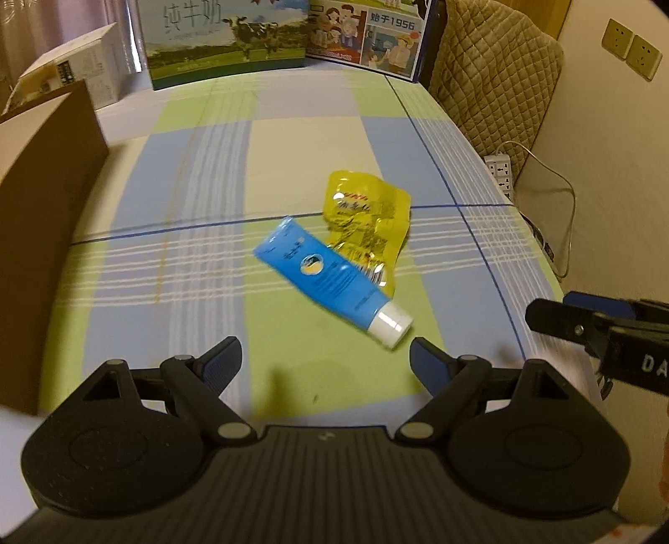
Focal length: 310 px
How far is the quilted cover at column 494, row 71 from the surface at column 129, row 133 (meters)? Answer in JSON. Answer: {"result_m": 0.743}
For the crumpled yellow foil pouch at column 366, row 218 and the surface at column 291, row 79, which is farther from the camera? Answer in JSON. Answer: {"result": "surface at column 291, row 79"}
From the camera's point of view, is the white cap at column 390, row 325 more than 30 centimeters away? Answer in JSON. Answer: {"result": false}
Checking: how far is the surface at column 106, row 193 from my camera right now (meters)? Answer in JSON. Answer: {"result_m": 0.287}
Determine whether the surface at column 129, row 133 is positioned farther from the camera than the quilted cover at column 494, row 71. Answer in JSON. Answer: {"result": false}
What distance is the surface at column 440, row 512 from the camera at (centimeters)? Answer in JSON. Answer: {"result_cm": 3.7}
